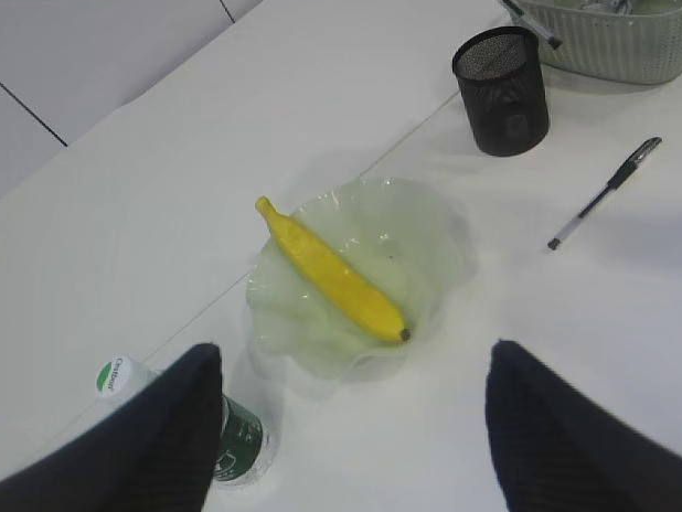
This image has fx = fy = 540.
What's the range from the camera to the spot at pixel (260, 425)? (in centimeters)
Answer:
Depth: 48.2 cm.
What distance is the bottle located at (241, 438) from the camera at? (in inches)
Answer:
Approximately 17.5 in.
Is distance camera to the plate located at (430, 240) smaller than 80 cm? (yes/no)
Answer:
Yes.
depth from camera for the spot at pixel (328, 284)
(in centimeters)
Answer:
Around 53.8 cm.
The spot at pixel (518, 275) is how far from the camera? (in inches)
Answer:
That's 19.7 in.
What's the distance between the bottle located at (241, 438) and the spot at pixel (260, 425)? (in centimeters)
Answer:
I'd say 3.9 cm.
